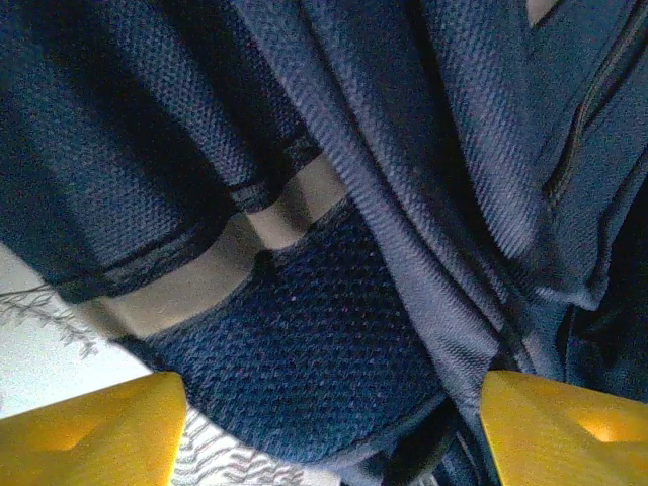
sideways + vertical offset from gripper axis to the zip at (557, 184)
Report lengths in mm. A rough figure will do. Write numbers in words. right: sixty-two millimetres, up: thirty-nine millimetres
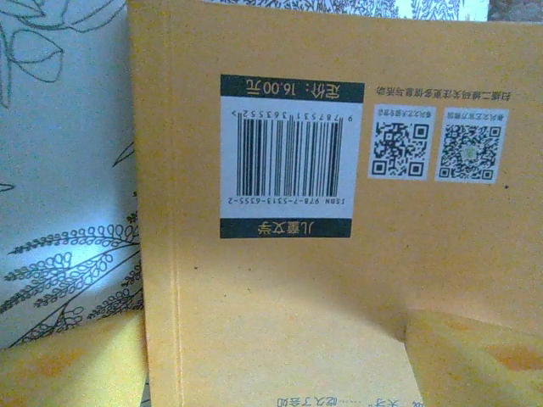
sideways + vertical offset from gripper axis to the yellow book at (340, 169)
Report lengths in mm. A rough figure will do. Write numbers in words. right: fourteen millimetres, up: forty-four millimetres
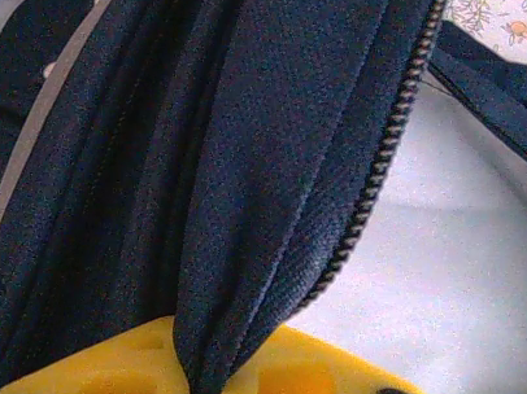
sideways + vertical offset from gripper axis to the dark zipper at (419, 55)
Report lengths in mm. A rough figure will do. Write numbers in words. right: twenty-six millimetres, up: fifty-six millimetres
